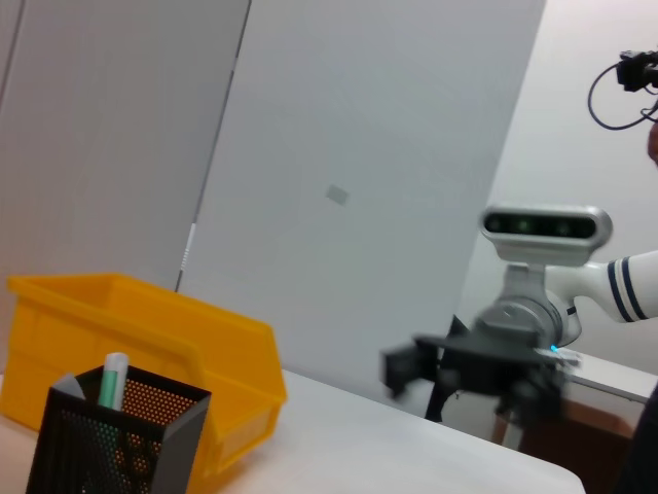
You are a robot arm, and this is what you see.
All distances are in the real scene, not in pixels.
Can you estimate how far the spot at 324,179 is from the spot at 205,429?
Looks like 19.9 inches.
Can you estimate how far the spot at 25,415 is from the spot at 611,21?
Looks like 105.2 inches.
Can you estimate how far the spot at 112,222 is from the spot at 292,444?
Looks like 13.0 inches.
Distance of the spot at 324,179 from camera < 65 inches?
yes
Need depth of the spot at 461,135 from the camera.
The camera is 33.4 inches from the spot at 461,135.
